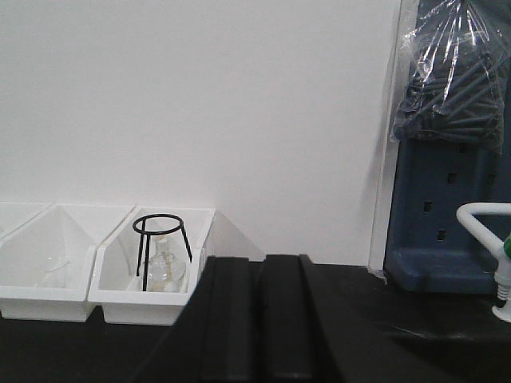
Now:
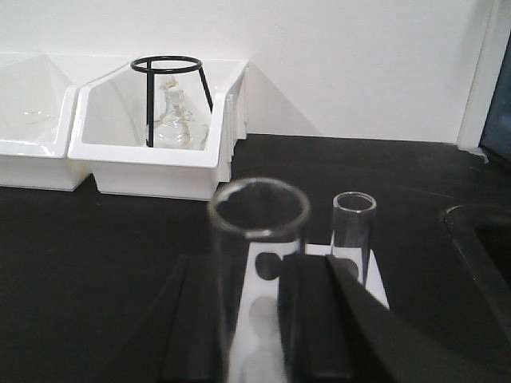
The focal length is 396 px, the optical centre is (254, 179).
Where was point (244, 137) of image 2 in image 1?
hidden
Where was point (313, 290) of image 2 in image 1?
on the gripper
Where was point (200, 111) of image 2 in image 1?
[180, 253]
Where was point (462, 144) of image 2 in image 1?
[371, 268]
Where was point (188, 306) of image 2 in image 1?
on the gripper
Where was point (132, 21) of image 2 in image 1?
[129, 182]
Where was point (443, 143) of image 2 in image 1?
[358, 266]
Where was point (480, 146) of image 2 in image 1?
[383, 269]
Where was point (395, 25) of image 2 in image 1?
[317, 188]
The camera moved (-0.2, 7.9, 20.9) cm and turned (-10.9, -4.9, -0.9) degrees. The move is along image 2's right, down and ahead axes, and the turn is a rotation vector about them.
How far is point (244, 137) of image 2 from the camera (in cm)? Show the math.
In image 1: hidden, so can't triangulate
Estimated depth: about 59.1 cm
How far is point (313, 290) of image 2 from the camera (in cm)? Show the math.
In image 1: it moves with the camera, so can't triangulate
Estimated depth: about 9.3 cm
